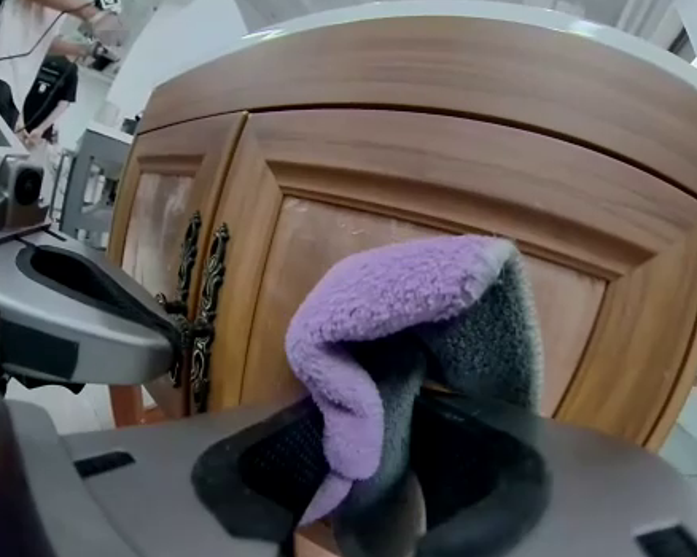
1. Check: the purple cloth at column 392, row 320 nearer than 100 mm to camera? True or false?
true
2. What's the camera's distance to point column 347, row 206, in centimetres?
11.6 cm
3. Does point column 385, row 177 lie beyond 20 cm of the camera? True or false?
false
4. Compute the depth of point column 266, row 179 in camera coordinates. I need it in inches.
5.2 in
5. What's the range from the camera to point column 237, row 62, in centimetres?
15.7 cm
